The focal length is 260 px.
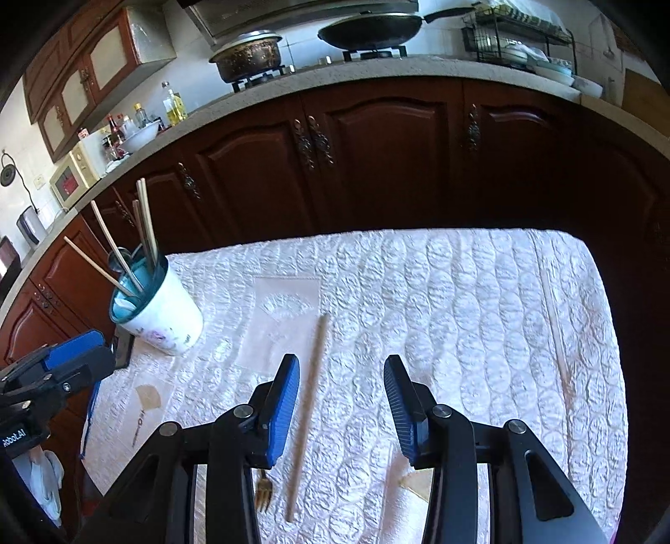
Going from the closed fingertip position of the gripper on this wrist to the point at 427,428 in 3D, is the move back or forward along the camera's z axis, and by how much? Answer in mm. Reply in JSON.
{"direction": "back", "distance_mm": 57}

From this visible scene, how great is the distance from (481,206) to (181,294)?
30.89 inches

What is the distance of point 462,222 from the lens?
0.716 metres

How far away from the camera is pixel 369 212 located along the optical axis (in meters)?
0.738

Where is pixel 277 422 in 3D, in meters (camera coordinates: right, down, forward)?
(-0.020, 0.042, 0.078)

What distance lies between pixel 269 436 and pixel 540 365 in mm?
277

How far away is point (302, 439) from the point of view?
0.227m

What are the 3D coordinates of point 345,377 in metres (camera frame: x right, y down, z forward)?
(0.009, 0.084, 0.264)

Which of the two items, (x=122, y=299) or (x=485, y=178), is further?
(x=485, y=178)

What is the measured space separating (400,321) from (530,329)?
0.157 m

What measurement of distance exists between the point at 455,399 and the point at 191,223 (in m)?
0.948

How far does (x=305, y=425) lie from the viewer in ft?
0.776

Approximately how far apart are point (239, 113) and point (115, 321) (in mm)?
577

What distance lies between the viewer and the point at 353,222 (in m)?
0.772

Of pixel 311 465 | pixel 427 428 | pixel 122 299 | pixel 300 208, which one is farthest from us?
pixel 300 208

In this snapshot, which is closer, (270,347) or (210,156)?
(270,347)

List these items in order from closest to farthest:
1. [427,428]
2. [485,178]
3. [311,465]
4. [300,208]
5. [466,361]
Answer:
[427,428] → [311,465] → [466,361] → [485,178] → [300,208]

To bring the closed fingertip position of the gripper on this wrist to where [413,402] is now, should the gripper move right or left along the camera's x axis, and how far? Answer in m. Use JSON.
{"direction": "right", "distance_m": 0.026}

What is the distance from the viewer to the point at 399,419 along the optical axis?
0.085 meters

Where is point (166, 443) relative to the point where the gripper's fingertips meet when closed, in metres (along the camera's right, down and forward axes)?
(-0.055, 0.009, -0.071)

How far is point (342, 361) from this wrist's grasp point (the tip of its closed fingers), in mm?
151

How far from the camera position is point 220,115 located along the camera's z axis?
1.632 feet

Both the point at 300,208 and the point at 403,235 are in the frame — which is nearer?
the point at 403,235

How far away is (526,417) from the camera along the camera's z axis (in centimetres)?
18.1

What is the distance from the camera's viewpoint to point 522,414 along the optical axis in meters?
0.185

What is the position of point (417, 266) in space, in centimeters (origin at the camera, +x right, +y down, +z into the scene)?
(9.5, -3.6, 29.4)

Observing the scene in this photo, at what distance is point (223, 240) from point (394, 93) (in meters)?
0.736
